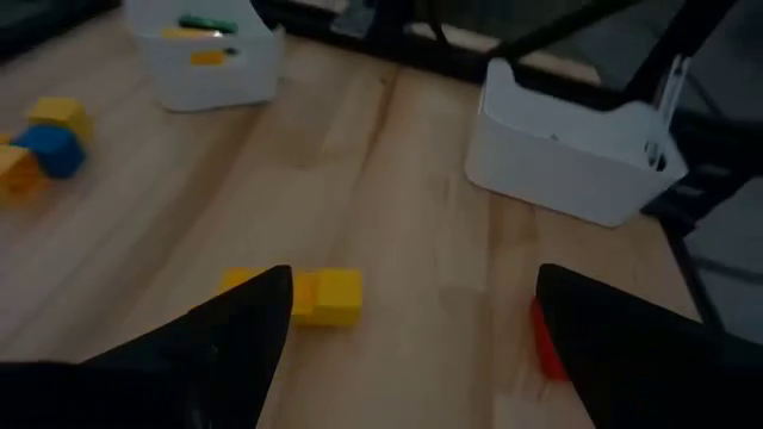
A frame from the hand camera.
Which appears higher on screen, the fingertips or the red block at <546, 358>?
The fingertips.

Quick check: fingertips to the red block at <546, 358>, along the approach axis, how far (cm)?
12.9 cm.

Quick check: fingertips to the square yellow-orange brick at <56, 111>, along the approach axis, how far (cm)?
23.6 cm.

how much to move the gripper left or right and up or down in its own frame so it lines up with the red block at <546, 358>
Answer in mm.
Right by 106 mm, down by 133 mm.

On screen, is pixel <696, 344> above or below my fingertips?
Below.

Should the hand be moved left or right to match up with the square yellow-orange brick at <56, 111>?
Left.

